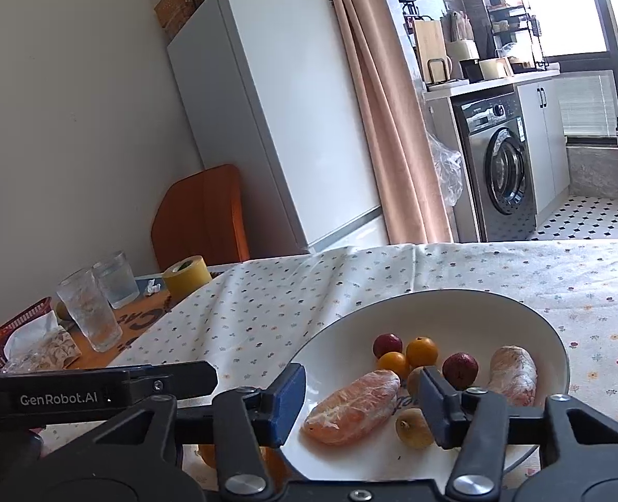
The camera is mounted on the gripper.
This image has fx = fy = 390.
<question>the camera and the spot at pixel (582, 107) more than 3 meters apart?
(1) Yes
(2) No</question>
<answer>(2)</answer>
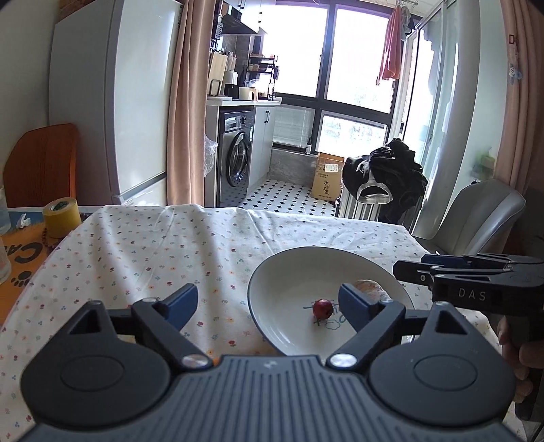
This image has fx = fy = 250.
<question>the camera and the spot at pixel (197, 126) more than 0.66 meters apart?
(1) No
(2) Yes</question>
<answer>(2)</answer>
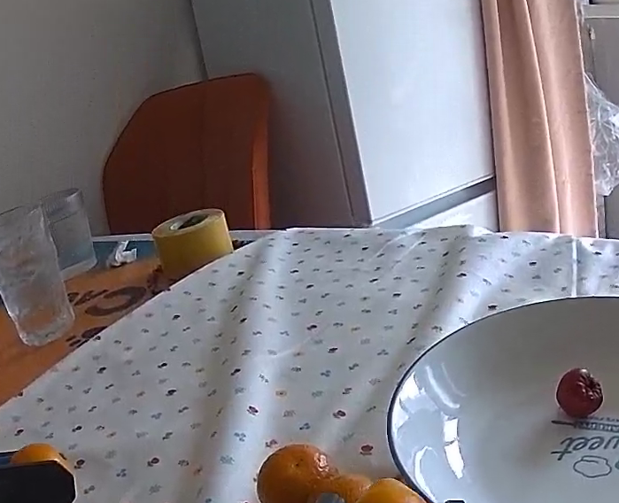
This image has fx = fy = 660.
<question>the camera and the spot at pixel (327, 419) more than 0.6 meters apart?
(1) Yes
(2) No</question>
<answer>(2)</answer>
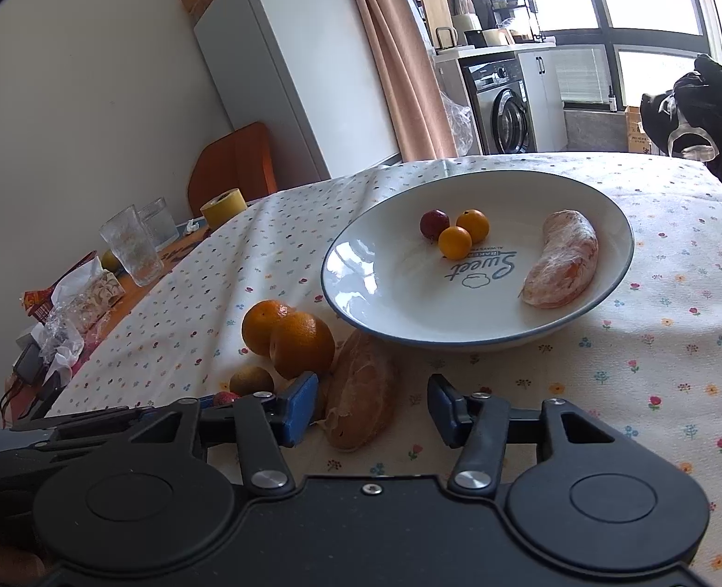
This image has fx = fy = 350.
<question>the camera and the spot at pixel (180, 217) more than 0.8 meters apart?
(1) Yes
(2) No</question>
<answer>(1)</answer>
